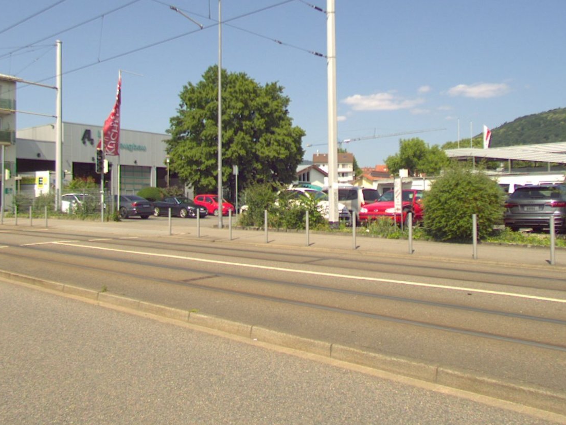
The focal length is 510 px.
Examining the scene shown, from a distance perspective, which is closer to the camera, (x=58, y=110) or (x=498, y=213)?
(x=498, y=213)

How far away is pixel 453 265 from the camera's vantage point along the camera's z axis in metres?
10.2

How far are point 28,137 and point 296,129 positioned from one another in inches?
1219

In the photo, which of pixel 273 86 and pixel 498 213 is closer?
pixel 498 213

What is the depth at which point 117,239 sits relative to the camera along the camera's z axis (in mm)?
16468

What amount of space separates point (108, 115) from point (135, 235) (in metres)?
9.26

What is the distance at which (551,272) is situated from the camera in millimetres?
9357

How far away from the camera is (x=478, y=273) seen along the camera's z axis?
8960 millimetres

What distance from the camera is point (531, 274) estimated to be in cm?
884

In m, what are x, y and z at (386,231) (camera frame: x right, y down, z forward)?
(3.07, 0.52, 15.47)

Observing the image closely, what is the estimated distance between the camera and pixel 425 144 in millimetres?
74865

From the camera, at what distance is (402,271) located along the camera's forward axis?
9350 millimetres

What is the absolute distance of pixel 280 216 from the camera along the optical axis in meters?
18.3

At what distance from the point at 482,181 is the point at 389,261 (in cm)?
449

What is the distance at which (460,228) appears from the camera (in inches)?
537

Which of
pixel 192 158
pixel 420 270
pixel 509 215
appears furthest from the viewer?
pixel 192 158

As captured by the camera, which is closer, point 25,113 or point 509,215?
point 509,215

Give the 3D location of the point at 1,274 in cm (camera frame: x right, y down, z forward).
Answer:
(-514, 110, 929)

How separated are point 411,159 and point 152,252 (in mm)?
63671

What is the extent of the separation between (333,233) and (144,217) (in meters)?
17.6

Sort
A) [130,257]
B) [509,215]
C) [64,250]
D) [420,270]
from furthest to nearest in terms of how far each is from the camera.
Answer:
[509,215] > [64,250] > [130,257] > [420,270]

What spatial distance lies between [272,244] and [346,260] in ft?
11.4

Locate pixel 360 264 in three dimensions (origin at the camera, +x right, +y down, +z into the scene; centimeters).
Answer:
(153, 98, 1019)
